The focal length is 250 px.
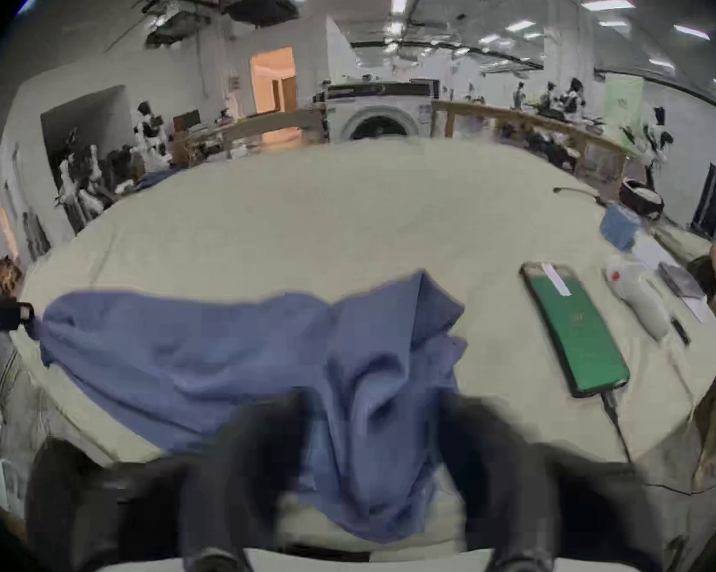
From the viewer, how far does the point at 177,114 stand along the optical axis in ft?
11.53

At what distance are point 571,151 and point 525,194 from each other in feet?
12.99

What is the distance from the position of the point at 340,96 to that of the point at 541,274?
136.1 cm

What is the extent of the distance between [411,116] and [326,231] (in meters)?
1.22

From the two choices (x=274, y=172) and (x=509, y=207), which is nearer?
(x=509, y=207)

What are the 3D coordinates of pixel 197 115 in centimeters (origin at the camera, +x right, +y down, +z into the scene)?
(-353.5, -365.0, 380.0)

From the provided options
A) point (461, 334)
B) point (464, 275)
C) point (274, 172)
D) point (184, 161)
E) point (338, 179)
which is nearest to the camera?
point (461, 334)

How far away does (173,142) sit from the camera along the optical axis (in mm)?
3102

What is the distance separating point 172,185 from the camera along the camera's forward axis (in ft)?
2.50

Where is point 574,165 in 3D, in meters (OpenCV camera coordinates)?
(3.274, -1.840, 2.506)

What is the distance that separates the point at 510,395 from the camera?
0.484ft

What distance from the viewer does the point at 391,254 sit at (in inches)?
11.07

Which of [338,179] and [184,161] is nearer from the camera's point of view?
[338,179]

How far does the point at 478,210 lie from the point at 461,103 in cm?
113.9

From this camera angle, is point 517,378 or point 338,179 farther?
point 338,179

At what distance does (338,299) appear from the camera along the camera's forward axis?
23.4 cm

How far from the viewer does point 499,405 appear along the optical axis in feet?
0.47

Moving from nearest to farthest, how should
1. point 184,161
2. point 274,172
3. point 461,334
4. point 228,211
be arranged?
point 461,334 < point 228,211 < point 274,172 < point 184,161

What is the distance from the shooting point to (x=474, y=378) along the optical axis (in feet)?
0.54

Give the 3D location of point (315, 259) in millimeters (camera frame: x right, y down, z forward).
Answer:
(-49, -30, 284)

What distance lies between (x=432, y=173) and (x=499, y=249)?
11.69 inches

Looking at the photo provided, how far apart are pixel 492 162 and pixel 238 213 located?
0.66m

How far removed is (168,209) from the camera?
51.5cm
